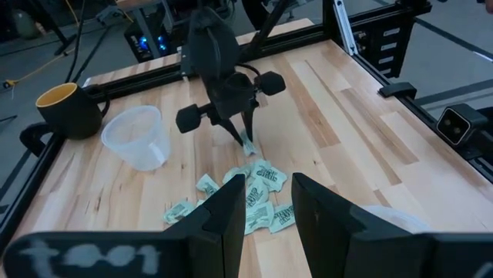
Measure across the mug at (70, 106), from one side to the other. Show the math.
Physical size ≈ 11.1 cm
Opposite edges: (59, 133), (79, 87)
Apparent size = √((79 - 59)² + (133 - 87)²) = 50 px
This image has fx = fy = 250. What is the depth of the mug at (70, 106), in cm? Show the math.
Distance from the camera = focal length × physical size / apparent size = 250 × 11.1 / 50 = 55.5 cm
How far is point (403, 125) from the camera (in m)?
0.425
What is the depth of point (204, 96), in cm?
61.3
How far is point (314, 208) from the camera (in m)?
0.079
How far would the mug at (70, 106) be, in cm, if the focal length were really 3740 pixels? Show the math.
Distance from the camera = focal length × physical size / apparent size = 3740 × 11.1 / 50 = 830.3 cm
